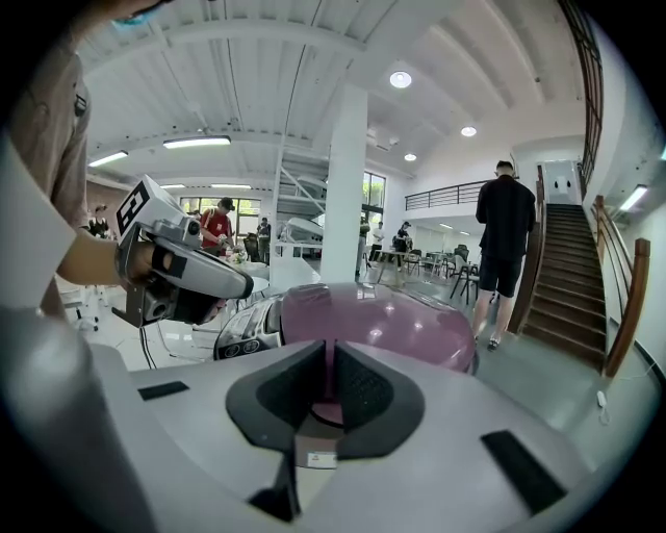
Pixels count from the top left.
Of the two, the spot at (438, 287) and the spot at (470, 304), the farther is the spot at (438, 287).
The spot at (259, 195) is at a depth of 5.18 m.
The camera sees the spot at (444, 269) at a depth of 4.59 m.
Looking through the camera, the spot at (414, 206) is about 6.90 m away.
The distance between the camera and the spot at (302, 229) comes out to 1.42 m.
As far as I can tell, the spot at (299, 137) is 2.36 m from the camera.
